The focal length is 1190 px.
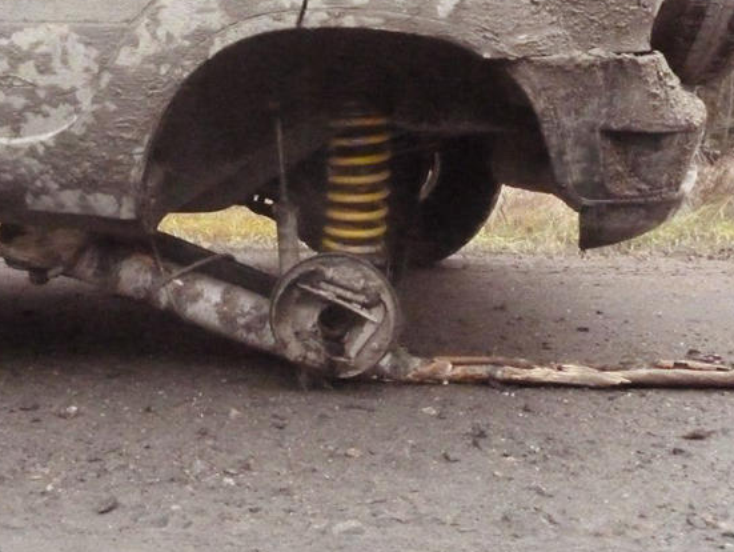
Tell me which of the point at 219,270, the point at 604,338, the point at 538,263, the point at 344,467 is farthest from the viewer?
the point at 538,263

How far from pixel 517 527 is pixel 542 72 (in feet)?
3.69

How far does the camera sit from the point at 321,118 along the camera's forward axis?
334 cm

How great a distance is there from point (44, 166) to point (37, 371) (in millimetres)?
857

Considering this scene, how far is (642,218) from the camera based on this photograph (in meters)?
3.22

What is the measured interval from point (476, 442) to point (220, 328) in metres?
0.81

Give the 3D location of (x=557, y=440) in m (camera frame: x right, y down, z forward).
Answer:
(0.50, 0.43, 3.14)

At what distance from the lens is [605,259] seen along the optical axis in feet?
18.7

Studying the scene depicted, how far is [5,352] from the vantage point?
3860 mm

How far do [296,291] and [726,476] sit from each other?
123 cm

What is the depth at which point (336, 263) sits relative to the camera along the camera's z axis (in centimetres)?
328

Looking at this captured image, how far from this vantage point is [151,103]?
3.00 m

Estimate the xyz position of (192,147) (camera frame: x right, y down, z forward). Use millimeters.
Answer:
(-487, -358, 3301)

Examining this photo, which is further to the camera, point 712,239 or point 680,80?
point 712,239

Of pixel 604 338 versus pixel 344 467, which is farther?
pixel 604 338

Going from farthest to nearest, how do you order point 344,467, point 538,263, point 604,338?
point 538,263, point 604,338, point 344,467

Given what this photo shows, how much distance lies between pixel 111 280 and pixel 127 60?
714mm

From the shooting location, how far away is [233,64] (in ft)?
10.3

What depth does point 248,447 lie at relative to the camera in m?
3.07

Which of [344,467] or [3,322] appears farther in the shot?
[3,322]

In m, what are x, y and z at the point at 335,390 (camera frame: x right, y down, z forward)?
(-0.09, 0.33, 3.48)

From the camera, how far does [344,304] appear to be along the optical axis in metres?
3.28

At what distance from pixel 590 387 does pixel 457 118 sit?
34.9 inches
